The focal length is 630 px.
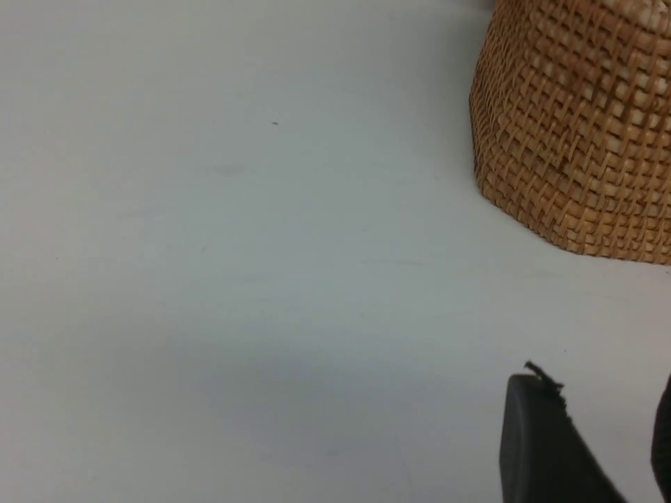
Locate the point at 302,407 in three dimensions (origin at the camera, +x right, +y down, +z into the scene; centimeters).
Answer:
(-1.2, 5.5, 22.1)

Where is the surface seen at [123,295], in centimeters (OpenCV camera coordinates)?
(-8.2, 1.7, 24.8)

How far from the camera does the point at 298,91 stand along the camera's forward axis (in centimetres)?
37.2

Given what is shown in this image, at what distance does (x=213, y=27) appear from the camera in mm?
415

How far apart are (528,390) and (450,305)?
16.3 cm

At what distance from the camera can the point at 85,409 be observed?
0.212 metres

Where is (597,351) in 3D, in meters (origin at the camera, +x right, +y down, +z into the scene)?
(0.108, 0.041, 0.255)

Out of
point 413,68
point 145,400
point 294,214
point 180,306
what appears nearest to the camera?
point 145,400

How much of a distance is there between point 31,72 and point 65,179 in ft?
0.320

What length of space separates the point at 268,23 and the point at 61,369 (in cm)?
28.7

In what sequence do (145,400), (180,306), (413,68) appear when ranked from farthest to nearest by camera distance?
(413,68)
(180,306)
(145,400)

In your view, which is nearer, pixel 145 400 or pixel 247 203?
pixel 145 400

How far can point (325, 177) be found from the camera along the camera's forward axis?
31.7cm

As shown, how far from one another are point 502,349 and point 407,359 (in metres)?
0.040

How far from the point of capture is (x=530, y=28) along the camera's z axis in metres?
0.272

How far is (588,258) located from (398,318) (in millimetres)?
106

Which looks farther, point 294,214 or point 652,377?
point 294,214

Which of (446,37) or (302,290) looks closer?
(302,290)

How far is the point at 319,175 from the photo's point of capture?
0.317m

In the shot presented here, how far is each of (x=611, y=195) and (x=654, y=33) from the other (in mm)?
70

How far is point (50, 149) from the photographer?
0.306m

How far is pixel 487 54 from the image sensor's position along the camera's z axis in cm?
34.8

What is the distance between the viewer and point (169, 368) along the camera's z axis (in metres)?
0.226
